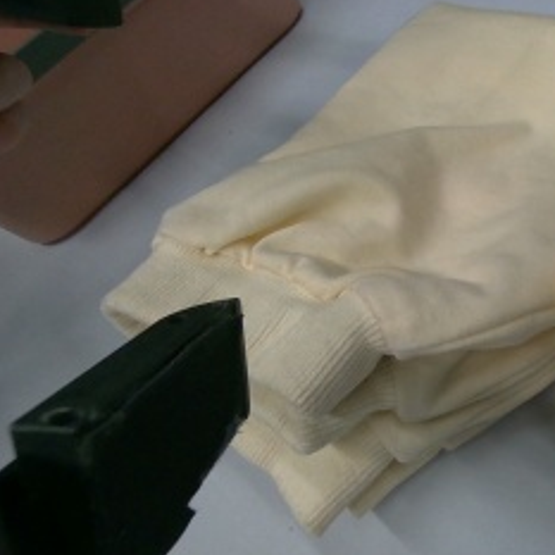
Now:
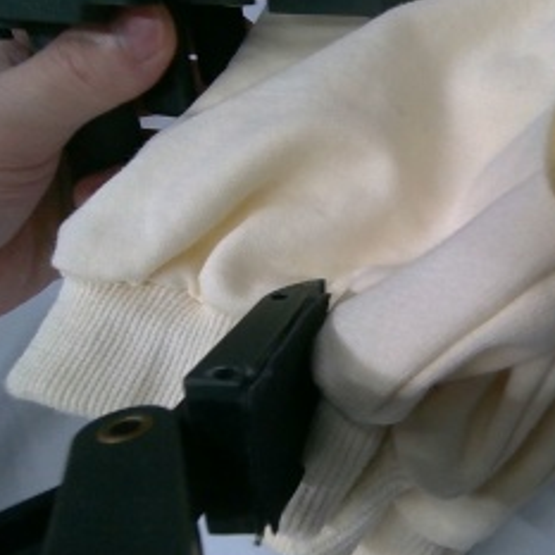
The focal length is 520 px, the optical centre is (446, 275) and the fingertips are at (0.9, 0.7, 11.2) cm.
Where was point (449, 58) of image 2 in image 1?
[447, 161]
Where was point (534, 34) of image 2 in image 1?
[506, 160]
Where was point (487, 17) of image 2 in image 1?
[476, 144]
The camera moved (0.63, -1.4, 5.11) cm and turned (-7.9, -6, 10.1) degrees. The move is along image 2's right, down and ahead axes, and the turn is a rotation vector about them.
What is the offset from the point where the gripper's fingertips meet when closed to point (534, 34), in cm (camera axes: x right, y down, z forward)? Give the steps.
In image 1: (506, 160)
Lens distortion: small
Corrected for the turn = (506, 160) rotated by (7.9, 6, -10.1) degrees = (537, 65)
Disparity in y = 65 - 34 = 31 px
Pixels from centre = 65 - 275 = -210 px
Depth = (focal length × move down - pixels from centre × move ahead) / disparity = (520 × (-1.4) - (-210) × 5.11) / 31 = (-728 - (-1073.1)) / 31 = 345.1 / 31 = 11.1 cm
Right of the camera = (x - centre x) × depth / focal length = (534 - 446) × 11.1 / 520 = 1.9 cm
Down from the camera = (y - centre y) × depth / focal length = (34 - 275) × 11.1 / 520 = -5.1 cm
Offset = (right, down, depth) - fingertips = (1.9, -5.1, 11.1) - (0.9, 0.7, 11.2) = (1.0, -5.8, -0.1) cm
Between the fingers? no
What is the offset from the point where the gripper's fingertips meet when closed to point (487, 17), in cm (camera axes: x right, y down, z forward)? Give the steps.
In image 1: (476, 144)
Lens distortion: small
Corrected for the turn = (476, 144) rotated by (7.9, 6, -10.1) degrees = (502, 55)
Disparity in y = 55 - 17 = 38 px
Pixels from centre = 55 - 275 = -220 px
Depth = (focal length × move down - pixels from centre × move ahead) / disparity = (520 × (-1.4) - (-220) × 5.11) / 38 = (-728 - (-1124.2)) / 38 = 396.2 / 38 = 10.4 cm
Right of the camera = (x - centre x) × depth / focal length = (487 - 446) × 10.4 / 520 = 0.8 cm
Down from the camera = (y - centre y) × depth / focal length = (17 - 275) × 10.4 / 520 = -5.2 cm
Offset = (right, down, depth) - fingertips = (0.8, -5.2, 10.4) - (0.9, 0.7, 11.2) = (-0.1, -5.9, -0.8) cm
Between the fingers? no
